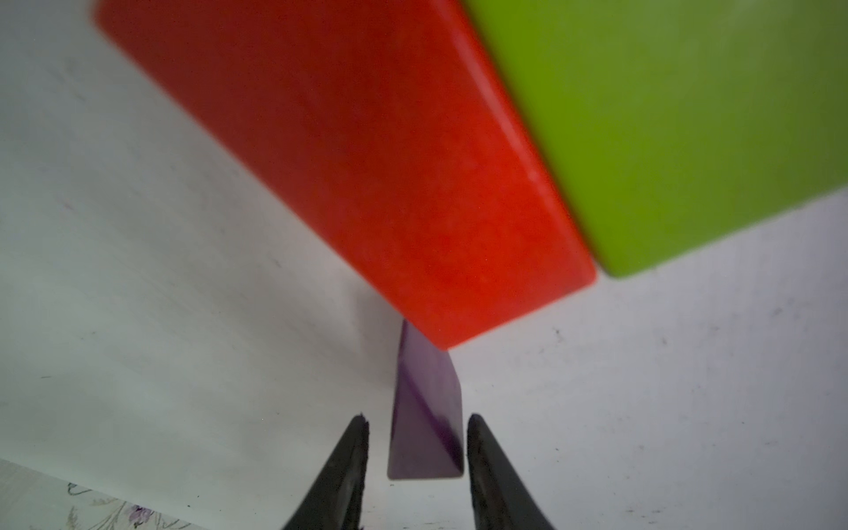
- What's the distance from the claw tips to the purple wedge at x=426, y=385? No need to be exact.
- Looks like 2 centimetres.
